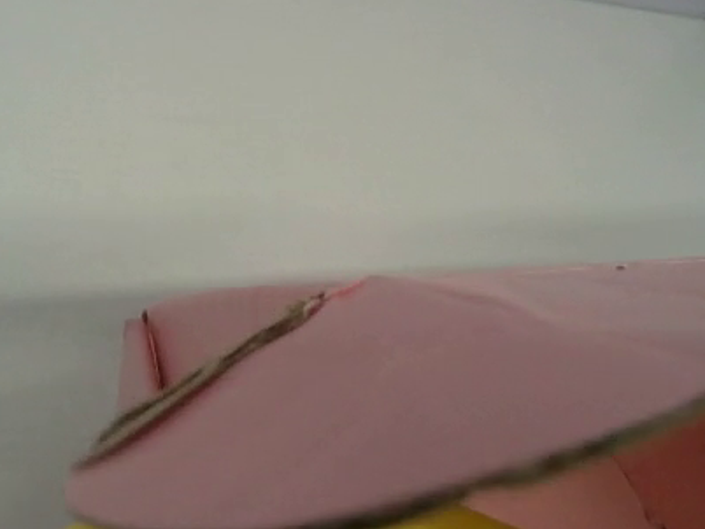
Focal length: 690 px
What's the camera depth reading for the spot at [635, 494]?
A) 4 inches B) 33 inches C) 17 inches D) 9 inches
D) 9 inches
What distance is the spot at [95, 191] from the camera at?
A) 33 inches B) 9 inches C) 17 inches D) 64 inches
B) 9 inches
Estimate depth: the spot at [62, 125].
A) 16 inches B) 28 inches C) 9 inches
C) 9 inches
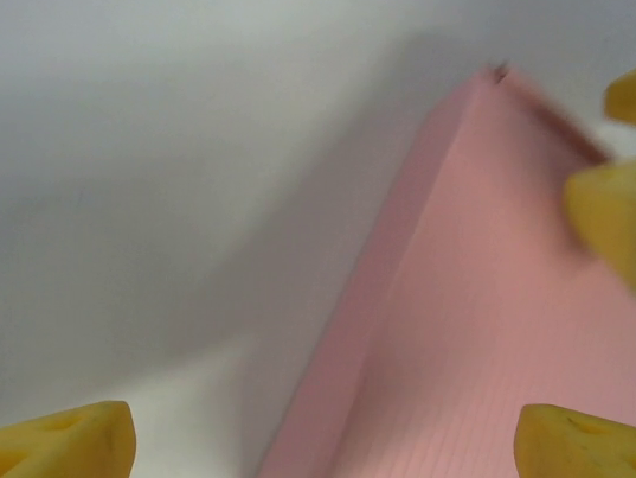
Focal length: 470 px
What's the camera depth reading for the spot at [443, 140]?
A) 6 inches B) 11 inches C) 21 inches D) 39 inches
A) 6 inches
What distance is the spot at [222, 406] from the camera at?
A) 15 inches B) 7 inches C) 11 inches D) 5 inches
D) 5 inches
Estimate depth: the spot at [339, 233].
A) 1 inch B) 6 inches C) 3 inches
B) 6 inches
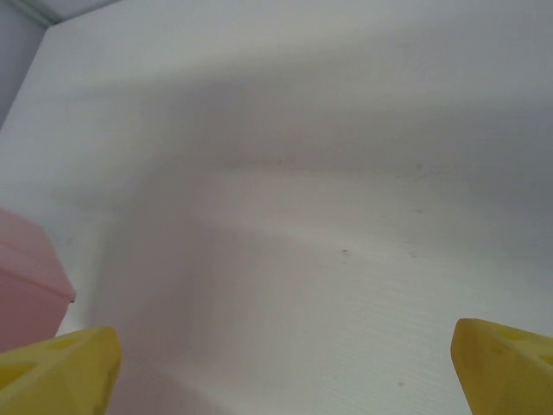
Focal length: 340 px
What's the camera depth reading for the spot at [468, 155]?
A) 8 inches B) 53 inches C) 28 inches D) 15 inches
A) 8 inches
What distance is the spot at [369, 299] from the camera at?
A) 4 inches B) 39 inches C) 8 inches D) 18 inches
C) 8 inches
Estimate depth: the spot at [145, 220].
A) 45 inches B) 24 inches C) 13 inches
C) 13 inches
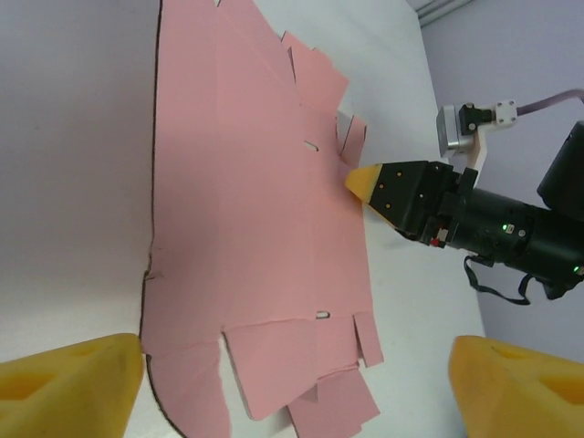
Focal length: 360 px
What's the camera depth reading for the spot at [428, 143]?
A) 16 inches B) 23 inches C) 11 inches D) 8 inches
B) 23 inches
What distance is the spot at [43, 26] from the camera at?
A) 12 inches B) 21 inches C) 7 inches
C) 7 inches
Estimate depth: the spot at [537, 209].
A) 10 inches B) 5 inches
A) 10 inches
